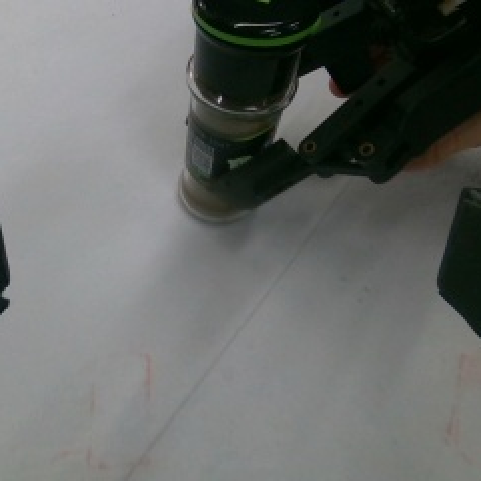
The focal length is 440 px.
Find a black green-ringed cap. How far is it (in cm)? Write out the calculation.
Position in the image: (257, 25)
Edge pixels: (199, 24), (317, 24)
Size in pixels = 317 - 199 = 118 px
Actual size ≈ 3.8 cm
Distance = focal length · actual size / size in pixels = 440 · 3.8 / 118 = 14.2 cm
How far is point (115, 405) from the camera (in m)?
0.174
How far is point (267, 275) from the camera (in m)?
0.209
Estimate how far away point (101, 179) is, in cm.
23.2
